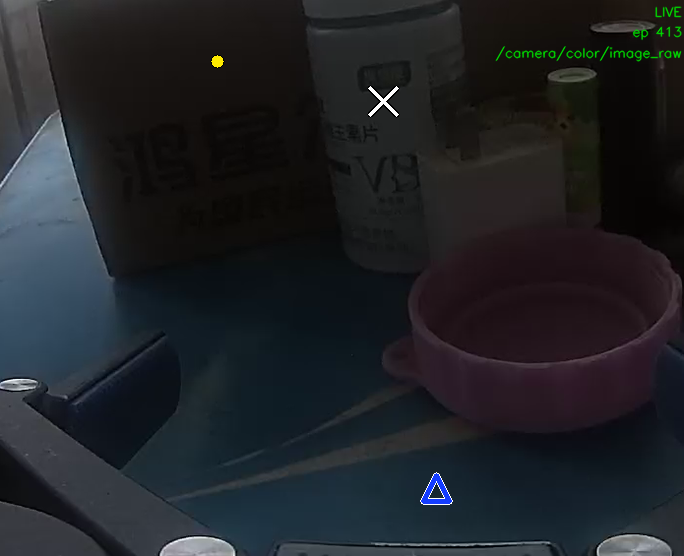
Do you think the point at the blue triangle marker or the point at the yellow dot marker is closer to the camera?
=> the point at the blue triangle marker
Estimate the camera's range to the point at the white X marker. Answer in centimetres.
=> roughly 22.0 centimeters
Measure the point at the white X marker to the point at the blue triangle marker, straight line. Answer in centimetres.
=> roughly 11.7 centimeters
